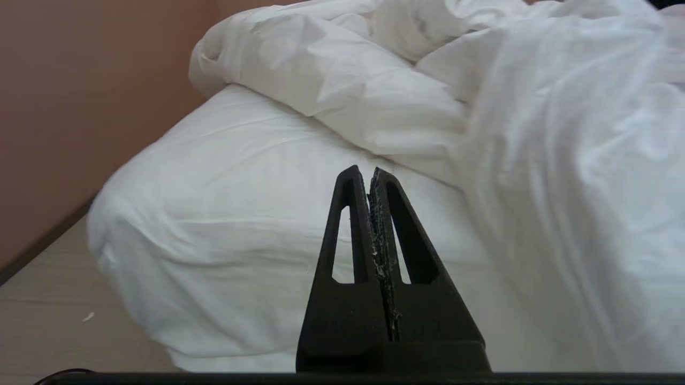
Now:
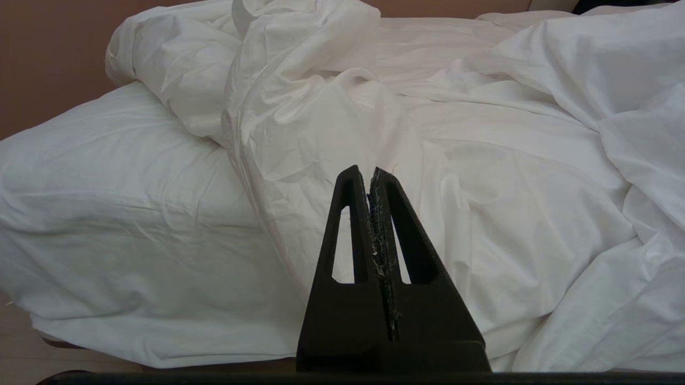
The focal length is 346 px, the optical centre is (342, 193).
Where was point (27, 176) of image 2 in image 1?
[188, 199]
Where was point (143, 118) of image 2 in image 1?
[285, 129]
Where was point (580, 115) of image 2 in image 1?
out of view
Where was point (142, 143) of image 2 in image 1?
[309, 160]
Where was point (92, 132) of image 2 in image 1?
[241, 146]
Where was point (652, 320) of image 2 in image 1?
out of view
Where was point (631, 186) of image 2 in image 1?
out of view
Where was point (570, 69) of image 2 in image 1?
out of view
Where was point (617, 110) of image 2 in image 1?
out of view
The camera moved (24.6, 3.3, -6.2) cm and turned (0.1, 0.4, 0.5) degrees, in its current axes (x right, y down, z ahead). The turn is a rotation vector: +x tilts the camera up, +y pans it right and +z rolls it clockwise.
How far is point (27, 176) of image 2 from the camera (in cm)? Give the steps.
In image 1: (188, 199)
Lens distortion: small
Without the rotation = (188, 199) rotated by (-0.1, -0.4, -0.5) degrees = (185, 201)
Disparity in x = 185 − 27 = 158 px
Pixels from centre = 185 − 342 = -157 px
Depth = (focal length × move right − pixels from centre × move ahead) ÷ disparity = (346 × 24.6 − (-157) × (-6.2)) ÷ 158 = (8511.6 − 973.4) ÷ 158 = 7538.2 ÷ 158 = 47.7 cm
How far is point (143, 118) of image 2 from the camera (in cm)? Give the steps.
In image 1: (285, 129)
Lens distortion: small
Without the rotation = (285, 129) rotated by (-0.1, -0.4, -0.5) degrees = (282, 130)
Disparity in x = 282 − 143 = 139 px
Pixels from centre = 282 − 342 = -60 px
Depth = (focal length × move right − pixels from centre × move ahead) ÷ disparity = (346 × 24.6 − (-60) × (-6.2)) ÷ 139 = (8511.6 − 372) ÷ 139 = 8139.6 ÷ 139 = 58.6 cm
